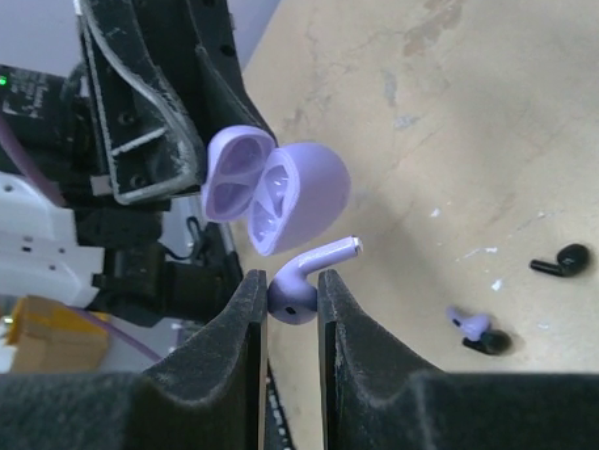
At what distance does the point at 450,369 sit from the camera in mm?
319

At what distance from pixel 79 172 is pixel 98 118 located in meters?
0.093

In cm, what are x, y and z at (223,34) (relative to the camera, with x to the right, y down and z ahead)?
(-3.7, -9.2, 24.8)

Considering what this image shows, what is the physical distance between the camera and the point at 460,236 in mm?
334

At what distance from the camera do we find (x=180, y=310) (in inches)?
21.37

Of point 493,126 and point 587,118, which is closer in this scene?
point 587,118

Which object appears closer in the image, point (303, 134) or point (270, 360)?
point (270, 360)

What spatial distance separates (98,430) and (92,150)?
0.323m

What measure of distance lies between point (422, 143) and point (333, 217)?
0.213 metres

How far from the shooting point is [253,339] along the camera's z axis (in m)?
0.095

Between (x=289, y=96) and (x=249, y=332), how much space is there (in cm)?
49.9

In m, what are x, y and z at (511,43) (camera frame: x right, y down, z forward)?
(0.137, -0.117, 0.331)

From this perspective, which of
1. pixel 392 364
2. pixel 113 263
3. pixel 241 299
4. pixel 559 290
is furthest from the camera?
pixel 113 263

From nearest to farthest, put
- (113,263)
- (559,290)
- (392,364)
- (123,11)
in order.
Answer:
(392,364), (123,11), (559,290), (113,263)

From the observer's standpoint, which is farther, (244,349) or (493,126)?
(493,126)

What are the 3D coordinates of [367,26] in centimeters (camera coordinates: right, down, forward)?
(6.2, -18.1, 47.0)

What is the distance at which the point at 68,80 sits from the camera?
12.13 inches

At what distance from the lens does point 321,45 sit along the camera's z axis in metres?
0.530

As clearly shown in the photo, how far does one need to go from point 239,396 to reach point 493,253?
276 mm

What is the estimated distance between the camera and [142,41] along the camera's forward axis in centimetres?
23.1

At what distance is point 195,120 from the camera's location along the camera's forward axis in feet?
0.823

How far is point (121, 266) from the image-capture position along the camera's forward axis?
49.1 cm

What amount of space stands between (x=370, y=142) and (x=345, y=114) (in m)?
0.052
